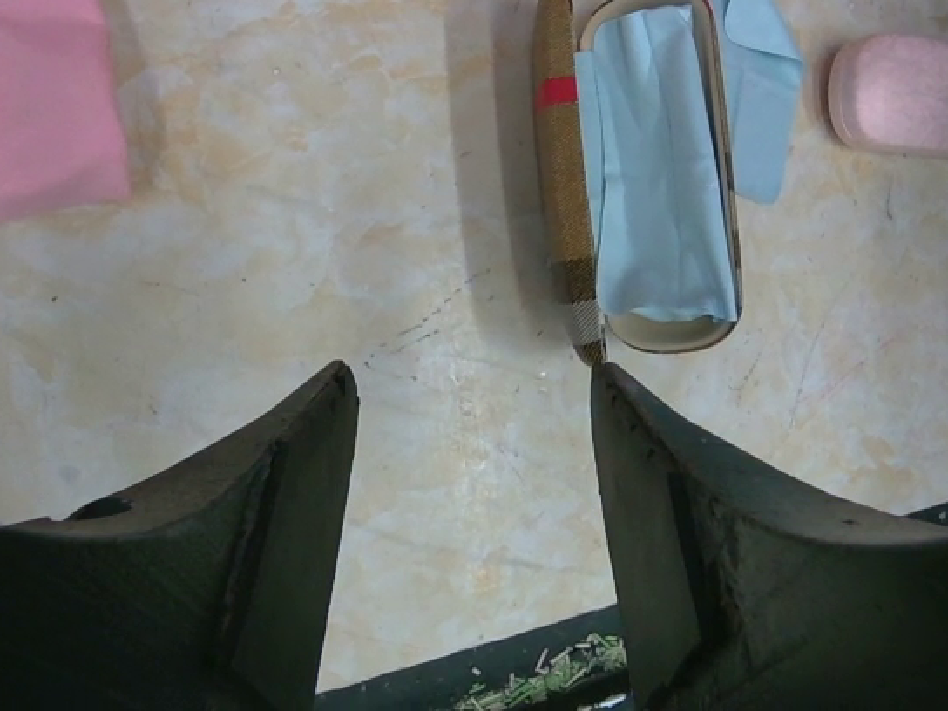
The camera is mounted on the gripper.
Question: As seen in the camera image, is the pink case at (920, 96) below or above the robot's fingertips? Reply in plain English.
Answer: The pink case at (920, 96) appears above the robot's fingertips in the camera image.

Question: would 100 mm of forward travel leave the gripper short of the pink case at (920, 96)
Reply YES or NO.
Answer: YES

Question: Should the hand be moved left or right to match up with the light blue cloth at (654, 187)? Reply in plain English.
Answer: I'd say right.

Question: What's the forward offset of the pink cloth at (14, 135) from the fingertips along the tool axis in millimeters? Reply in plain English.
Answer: Approximately 86 mm.

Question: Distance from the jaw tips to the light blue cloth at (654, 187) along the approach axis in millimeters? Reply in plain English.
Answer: The light blue cloth at (654, 187): 147 mm.

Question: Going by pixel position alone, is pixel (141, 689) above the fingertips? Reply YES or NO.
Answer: NO.

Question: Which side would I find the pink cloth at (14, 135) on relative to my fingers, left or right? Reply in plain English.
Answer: Pretty sure it's left.

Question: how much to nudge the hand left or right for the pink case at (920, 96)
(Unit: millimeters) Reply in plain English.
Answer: Best guess: 237 mm to the right.

